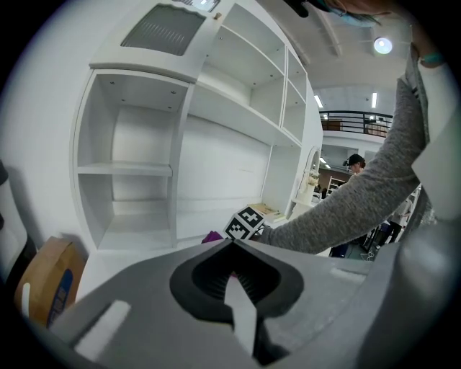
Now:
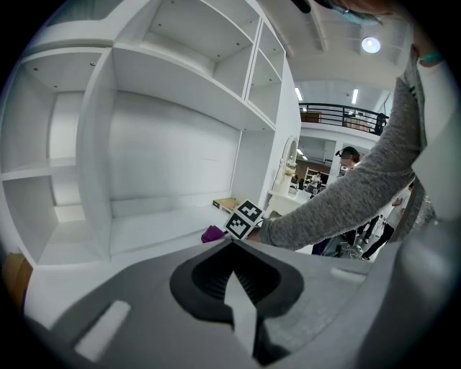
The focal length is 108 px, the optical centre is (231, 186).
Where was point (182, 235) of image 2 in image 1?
hidden
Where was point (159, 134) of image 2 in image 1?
[211, 150]
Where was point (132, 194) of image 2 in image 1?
[187, 195]
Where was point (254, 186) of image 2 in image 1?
[283, 195]
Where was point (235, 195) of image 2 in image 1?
[265, 201]
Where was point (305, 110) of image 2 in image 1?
[326, 118]
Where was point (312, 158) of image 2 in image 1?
[335, 166]
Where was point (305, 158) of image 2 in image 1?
[328, 166]
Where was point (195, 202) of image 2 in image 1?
[233, 205]
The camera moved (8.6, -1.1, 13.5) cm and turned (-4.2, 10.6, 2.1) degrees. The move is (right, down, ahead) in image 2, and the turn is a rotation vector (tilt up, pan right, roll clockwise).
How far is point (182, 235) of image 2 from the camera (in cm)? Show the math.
In image 1: hidden, so can't triangulate
Depth ≈ 35.4 cm
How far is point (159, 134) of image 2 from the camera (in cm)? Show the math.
In image 1: (211, 150)
Lens distortion: too large to triangulate
Depth ≈ 37.8 cm
